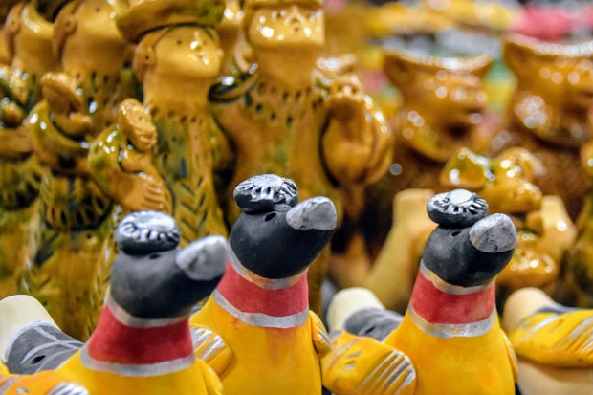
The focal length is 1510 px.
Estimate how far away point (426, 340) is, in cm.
47.9
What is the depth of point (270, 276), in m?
0.450
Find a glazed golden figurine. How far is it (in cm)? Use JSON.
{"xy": [288, 75], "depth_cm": 54.4}
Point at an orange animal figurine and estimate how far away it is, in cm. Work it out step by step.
Position in the image: (425, 127)
Edges: (369, 252), (457, 58)
Apparent size = √((457 - 369)² + (252 - 58)²) = 213 px
Real size ≈ 9.1 cm
Distance = focal length · real size / apparent size = 1510 · 9.1 / 213 = 64.5 cm
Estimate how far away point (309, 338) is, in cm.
47.0
